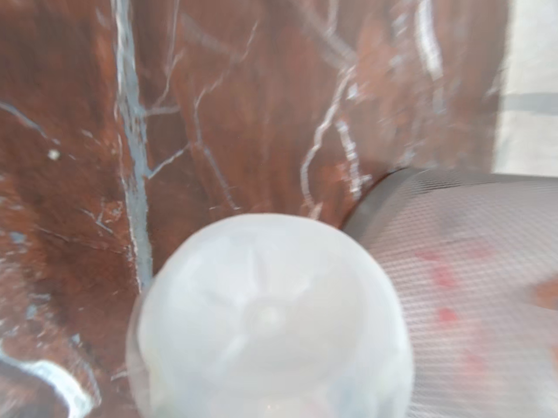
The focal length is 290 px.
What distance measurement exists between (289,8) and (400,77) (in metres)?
0.108

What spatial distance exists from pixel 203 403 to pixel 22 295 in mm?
70

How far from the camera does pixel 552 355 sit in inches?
4.59

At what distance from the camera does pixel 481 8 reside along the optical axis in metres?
0.274

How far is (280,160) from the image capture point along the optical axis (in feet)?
0.509

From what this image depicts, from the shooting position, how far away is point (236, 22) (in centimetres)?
12.4

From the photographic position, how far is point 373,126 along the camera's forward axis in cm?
20.3

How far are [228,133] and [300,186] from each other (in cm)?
5.4

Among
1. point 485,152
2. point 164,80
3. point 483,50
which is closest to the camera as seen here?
point 164,80

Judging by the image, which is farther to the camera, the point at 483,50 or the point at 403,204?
the point at 483,50

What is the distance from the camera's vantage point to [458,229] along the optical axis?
164 mm

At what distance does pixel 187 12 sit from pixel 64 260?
3.73 inches

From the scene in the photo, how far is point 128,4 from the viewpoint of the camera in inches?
3.86

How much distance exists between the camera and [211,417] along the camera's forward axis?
0.074 meters

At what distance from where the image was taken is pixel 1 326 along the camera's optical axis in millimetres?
91

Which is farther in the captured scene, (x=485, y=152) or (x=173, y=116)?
(x=485, y=152)

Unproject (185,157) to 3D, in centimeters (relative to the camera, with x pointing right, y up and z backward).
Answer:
(-3.9, 2.0, -12.1)

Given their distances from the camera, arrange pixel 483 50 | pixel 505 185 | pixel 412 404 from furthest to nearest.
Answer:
pixel 483 50 > pixel 505 185 > pixel 412 404

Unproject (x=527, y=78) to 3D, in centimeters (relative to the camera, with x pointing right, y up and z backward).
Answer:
(29.4, 14.4, -36.2)

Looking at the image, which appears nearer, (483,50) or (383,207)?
(383,207)

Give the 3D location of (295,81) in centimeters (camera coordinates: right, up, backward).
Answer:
(0.8, 6.0, -15.1)

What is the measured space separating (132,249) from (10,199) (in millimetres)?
40
